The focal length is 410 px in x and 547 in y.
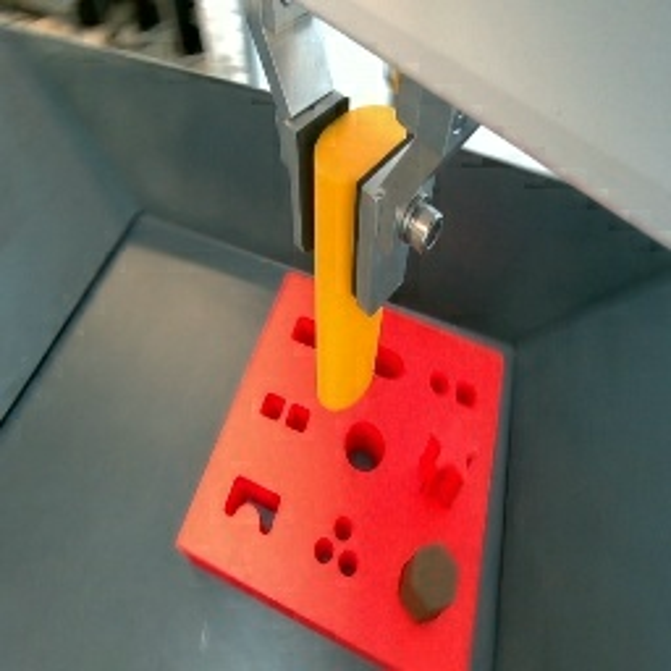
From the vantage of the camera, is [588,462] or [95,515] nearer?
[588,462]

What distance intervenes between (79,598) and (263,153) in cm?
36.0

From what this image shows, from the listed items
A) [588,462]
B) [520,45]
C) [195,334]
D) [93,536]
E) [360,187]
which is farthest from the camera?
[195,334]

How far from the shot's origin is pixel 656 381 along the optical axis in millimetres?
335

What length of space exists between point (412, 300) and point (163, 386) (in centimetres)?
28.7

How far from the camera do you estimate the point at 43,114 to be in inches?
18.47

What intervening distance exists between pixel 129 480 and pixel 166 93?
0.301 metres

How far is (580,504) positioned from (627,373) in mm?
98

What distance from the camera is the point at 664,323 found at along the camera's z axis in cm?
35.2

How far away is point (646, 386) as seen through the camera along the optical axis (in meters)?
0.339

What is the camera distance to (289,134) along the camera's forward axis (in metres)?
0.131

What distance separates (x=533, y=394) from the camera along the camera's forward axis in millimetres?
417

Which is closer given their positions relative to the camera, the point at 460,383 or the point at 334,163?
the point at 334,163

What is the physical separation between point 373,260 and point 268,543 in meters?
0.248

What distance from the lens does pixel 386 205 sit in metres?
0.115

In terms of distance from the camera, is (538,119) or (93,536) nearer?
(538,119)

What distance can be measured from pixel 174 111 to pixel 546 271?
41.0cm

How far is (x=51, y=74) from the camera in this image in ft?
1.521

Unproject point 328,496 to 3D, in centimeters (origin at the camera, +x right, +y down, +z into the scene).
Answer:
(0.1, 10.1, 34.0)

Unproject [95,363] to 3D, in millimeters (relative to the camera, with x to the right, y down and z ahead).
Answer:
(-256, 23, 448)

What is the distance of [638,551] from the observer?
0.292m

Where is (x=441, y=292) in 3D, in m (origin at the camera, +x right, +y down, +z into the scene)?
(0.129, -0.037, 0.462)

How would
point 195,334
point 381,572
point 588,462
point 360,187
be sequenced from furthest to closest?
point 195,334 → point 588,462 → point 381,572 → point 360,187
